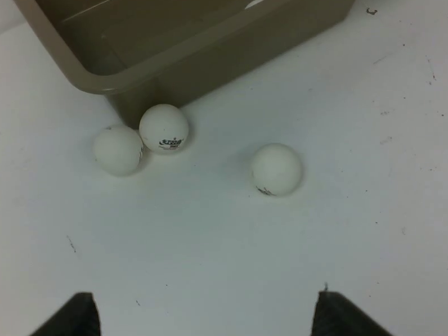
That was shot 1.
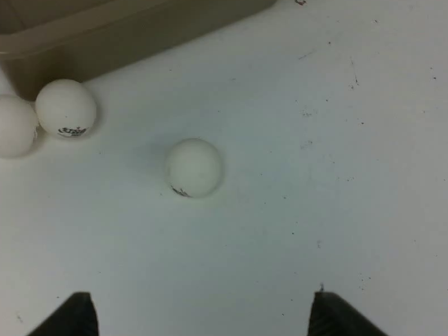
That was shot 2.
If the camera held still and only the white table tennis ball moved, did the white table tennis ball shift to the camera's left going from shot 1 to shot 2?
Yes
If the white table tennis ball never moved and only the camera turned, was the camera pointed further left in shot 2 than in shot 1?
No
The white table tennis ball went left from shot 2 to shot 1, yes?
No
